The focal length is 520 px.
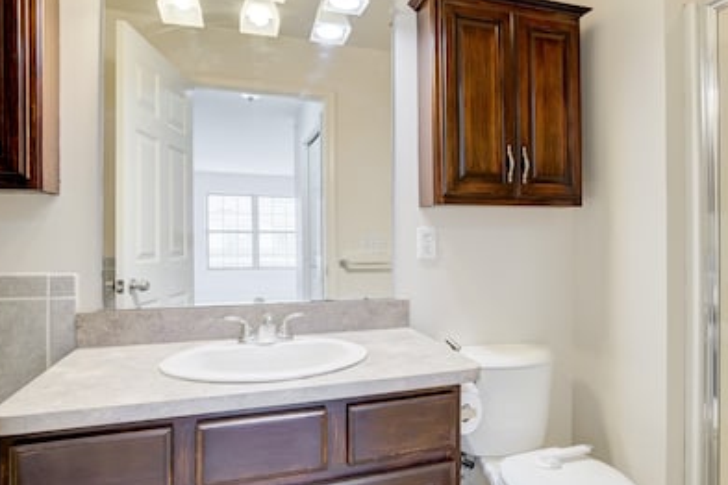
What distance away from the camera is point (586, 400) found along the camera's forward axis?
1994mm

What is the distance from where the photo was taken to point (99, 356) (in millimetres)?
1517

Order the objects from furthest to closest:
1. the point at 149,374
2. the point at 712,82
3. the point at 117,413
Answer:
the point at 712,82
the point at 149,374
the point at 117,413

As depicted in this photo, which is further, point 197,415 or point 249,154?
point 249,154

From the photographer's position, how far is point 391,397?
129 cm

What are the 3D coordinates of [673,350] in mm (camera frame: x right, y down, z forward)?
(1031, 360, 1636)

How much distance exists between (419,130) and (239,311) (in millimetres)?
881

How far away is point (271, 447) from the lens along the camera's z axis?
47.7 inches

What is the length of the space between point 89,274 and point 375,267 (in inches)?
34.3

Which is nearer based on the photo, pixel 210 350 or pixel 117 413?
pixel 117 413

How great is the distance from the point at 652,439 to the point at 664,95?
1.16 metres

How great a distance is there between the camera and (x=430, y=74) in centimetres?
177

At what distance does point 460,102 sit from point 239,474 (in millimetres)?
1282

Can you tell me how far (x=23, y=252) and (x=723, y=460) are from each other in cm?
222

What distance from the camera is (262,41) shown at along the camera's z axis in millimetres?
1759

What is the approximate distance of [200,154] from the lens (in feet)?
5.64

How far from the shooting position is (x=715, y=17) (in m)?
1.60

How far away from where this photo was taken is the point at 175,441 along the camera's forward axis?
3.81ft

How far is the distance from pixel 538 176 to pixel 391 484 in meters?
1.14

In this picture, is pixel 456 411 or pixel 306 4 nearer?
pixel 456 411

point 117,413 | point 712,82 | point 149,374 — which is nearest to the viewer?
point 117,413

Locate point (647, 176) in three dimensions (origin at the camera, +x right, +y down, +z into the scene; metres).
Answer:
(0.98, -0.23, 1.70)

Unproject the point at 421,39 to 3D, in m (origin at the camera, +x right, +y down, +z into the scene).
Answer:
(0.21, -0.73, 1.84)
